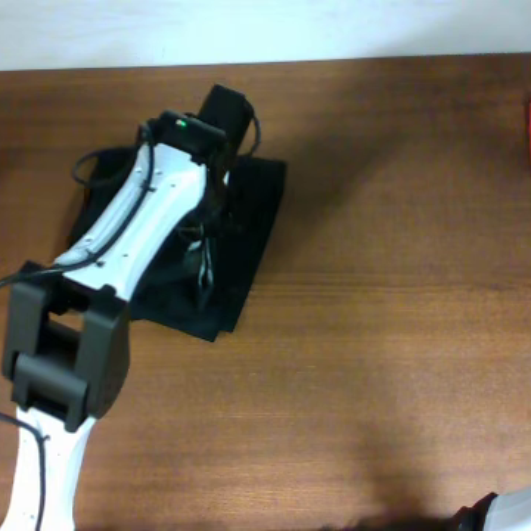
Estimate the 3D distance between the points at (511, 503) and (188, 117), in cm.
49.4
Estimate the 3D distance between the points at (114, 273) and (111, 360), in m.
0.069
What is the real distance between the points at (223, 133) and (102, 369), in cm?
25.9
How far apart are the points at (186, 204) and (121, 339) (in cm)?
15.9
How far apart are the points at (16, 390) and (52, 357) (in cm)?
4.5
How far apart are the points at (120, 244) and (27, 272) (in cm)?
7.8
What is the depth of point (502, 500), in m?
0.680
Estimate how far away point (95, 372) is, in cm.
52.9
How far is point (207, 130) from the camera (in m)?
0.648
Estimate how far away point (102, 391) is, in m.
0.543
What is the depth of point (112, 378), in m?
0.557
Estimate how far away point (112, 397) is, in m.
0.581
